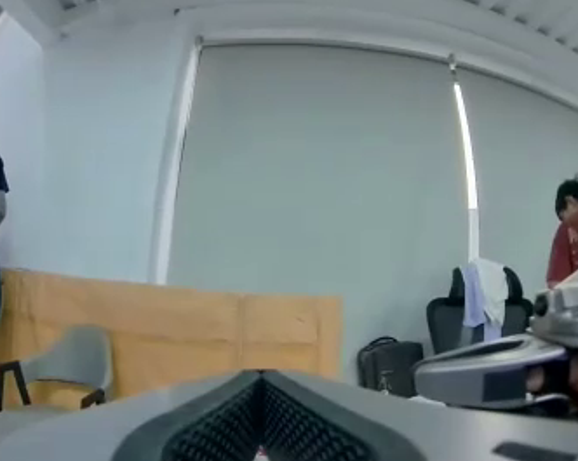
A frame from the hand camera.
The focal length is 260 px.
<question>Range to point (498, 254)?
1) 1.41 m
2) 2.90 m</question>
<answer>1</answer>
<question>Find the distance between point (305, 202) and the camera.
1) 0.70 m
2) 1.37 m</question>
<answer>2</answer>
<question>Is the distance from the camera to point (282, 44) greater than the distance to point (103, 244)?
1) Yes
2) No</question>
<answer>1</answer>
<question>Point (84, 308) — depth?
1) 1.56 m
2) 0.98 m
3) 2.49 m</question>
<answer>2</answer>
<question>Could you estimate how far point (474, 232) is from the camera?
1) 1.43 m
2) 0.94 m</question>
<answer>1</answer>
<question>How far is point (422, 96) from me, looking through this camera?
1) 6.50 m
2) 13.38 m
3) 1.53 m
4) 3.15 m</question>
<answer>3</answer>
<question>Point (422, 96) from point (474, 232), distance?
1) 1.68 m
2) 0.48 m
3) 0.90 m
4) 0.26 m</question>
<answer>3</answer>
